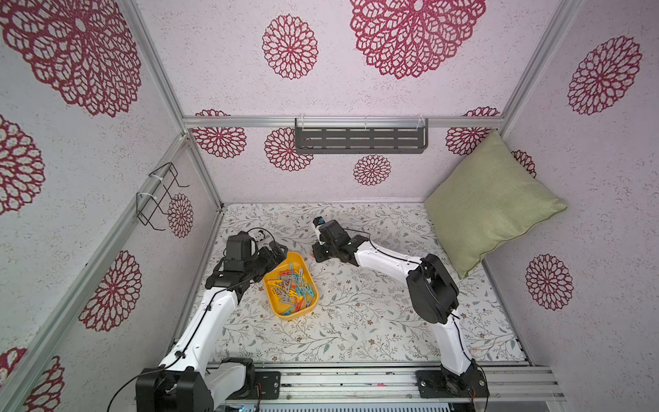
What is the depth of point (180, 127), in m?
0.938
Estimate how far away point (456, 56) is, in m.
0.810
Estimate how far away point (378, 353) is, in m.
0.820
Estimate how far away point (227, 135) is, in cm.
100.4
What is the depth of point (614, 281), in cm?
61.2
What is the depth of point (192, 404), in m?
0.387
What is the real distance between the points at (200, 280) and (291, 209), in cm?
48.9
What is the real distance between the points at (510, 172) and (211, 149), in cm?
112.6
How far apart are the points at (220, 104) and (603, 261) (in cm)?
122.6
